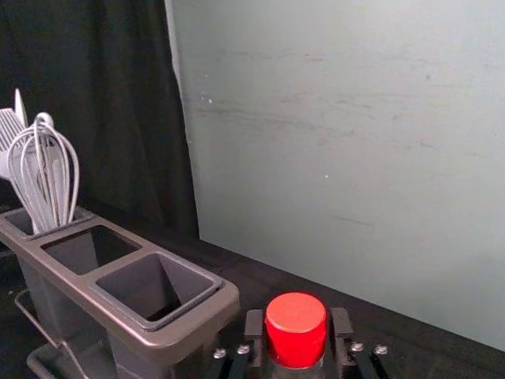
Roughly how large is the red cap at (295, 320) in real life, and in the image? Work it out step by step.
Actual size ~ 3.1 cm
Edges: (295, 292), (295, 367)
Apparent size = 367 - 292 = 75 px
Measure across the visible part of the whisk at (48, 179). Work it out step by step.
Actual size ~ 7.6 cm
Edges: (24, 129), (69, 221)
Apparent size = sqrt((69 - 24)**2 + (221 - 129)**2) = 102 px
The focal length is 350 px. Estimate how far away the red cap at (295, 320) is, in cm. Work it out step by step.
Distance = focal length * actual size / apparent size = 350 * 3.1 / 75 = 14.5 cm
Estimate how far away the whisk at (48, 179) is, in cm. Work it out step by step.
Distance = focal length * actual size / apparent size = 350 * 7.6 / 102 = 26.1 cm
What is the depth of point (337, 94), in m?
0.683
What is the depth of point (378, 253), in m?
0.750
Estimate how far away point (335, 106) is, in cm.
69.5
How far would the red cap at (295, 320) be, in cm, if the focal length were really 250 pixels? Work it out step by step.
Distance = focal length * actual size / apparent size = 250 * 3.1 / 75 = 10.3 cm
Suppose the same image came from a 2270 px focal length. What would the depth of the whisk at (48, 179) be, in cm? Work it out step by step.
Distance = focal length * actual size / apparent size = 2270 * 7.6 / 102 = 169.1 cm
